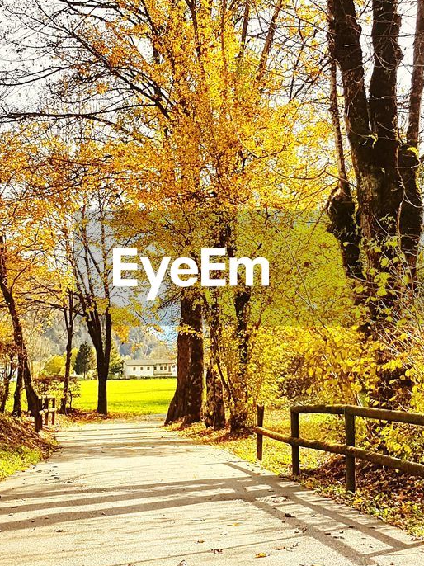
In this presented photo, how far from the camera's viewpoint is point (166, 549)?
6.38m

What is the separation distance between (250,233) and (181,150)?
244 centimetres

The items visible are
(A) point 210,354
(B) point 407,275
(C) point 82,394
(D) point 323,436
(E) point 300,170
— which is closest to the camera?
(B) point 407,275

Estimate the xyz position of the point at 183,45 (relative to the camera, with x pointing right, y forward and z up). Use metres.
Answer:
(-0.65, 15.92, 5.39)

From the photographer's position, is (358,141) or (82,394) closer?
(358,141)

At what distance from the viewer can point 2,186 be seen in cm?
1750

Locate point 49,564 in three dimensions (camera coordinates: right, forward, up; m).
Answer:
(-1.36, 5.91, -2.35)

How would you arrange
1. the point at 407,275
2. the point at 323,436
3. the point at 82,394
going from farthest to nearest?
the point at 82,394
the point at 323,436
the point at 407,275

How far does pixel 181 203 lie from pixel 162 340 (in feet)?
24.3

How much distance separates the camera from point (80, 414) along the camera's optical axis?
3340cm

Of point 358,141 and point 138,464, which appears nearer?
point 358,141

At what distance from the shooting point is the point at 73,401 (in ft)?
145

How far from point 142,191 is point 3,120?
3447 mm

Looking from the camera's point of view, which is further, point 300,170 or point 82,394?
point 82,394

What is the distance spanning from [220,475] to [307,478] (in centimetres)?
141

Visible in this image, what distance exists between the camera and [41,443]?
1649 centimetres

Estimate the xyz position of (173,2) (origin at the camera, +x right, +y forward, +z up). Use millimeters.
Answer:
(-927, 16849, 6750)

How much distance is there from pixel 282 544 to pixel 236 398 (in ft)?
35.2

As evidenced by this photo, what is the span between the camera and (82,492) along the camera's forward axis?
31.2 ft

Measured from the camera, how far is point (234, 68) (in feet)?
50.3

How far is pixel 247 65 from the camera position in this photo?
14964mm

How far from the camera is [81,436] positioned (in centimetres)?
2282

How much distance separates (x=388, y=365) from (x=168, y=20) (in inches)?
435
